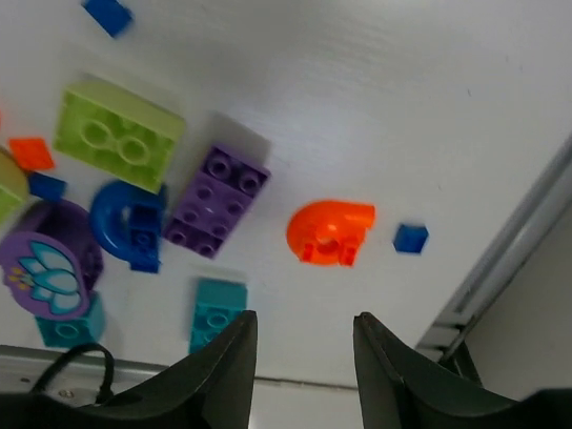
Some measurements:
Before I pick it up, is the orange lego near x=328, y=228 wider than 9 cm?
no

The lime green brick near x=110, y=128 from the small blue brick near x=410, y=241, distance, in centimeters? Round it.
17 cm

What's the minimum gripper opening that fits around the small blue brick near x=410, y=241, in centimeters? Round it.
2 cm

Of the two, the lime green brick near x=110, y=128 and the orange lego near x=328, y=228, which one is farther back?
the orange lego

